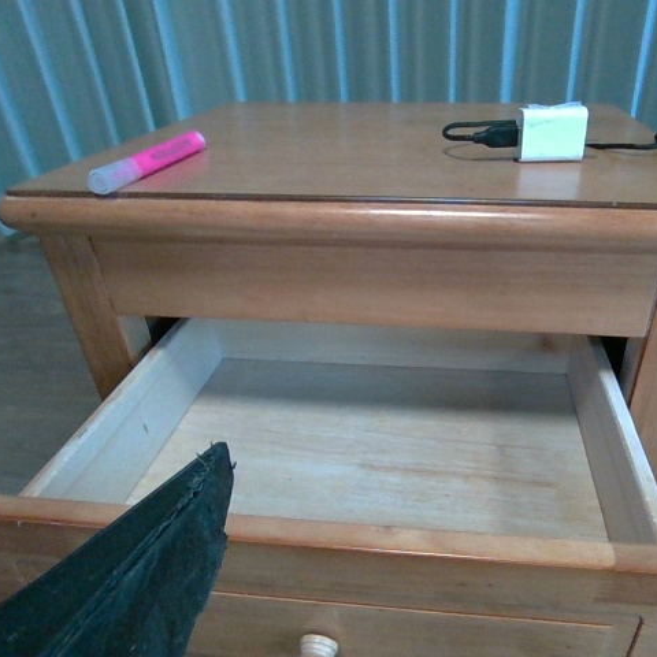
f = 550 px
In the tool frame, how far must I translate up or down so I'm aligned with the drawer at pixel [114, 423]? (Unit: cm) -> 16.3 down
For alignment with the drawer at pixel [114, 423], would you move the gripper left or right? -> left
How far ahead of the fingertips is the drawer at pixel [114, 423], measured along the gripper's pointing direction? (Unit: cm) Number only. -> 20.8
